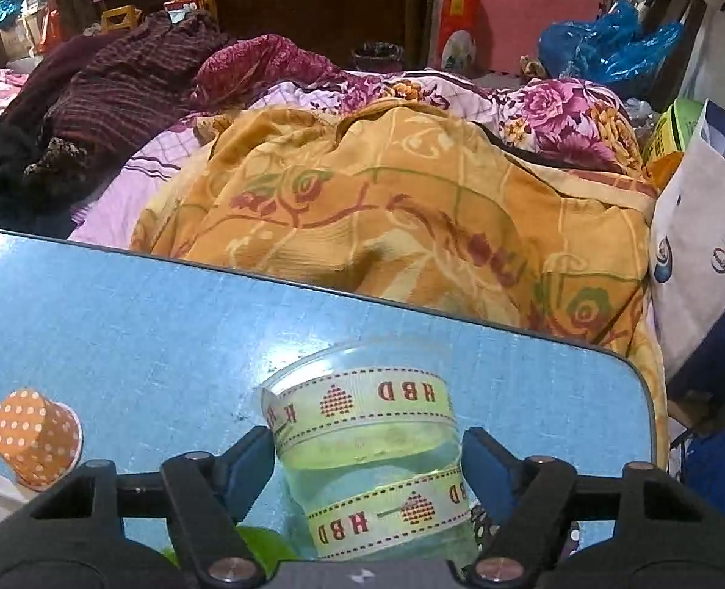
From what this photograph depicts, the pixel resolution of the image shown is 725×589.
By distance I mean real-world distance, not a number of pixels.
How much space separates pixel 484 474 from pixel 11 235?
1.305 ft

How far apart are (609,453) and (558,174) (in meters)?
0.694

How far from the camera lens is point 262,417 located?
200 mm

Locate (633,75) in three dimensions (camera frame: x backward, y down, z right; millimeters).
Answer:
(-923, -581, 689)

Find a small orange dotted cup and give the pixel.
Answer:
(35, 434)

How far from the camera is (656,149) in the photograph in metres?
0.722

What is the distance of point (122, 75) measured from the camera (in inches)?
36.00

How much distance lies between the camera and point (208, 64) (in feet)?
3.045

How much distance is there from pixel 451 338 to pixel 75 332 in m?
0.217

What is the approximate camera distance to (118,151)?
32.56 inches

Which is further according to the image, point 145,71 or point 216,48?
point 216,48

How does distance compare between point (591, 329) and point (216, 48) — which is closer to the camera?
point (591, 329)

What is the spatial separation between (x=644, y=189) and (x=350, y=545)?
79.5 cm

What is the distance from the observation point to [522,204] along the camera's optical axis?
0.670 m

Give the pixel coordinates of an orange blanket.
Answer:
(404,214)

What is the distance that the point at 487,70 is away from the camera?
2202 mm

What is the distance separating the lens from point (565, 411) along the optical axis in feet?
0.649

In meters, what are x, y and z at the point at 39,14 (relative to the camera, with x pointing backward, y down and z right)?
(-1.852, -1.771, -1.963)

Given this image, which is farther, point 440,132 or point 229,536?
point 440,132
